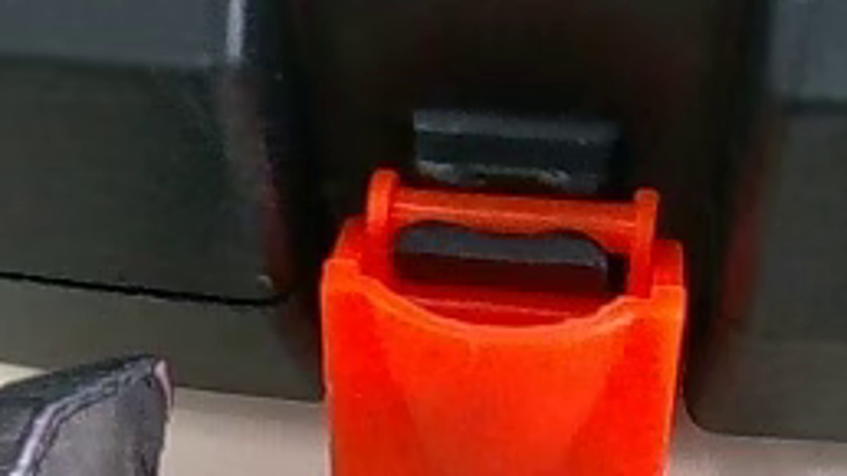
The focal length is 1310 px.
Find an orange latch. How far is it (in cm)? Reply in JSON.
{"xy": [507, 411], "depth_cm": 10.5}
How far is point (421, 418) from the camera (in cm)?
10.7
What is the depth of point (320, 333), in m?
0.116
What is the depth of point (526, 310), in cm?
10.3
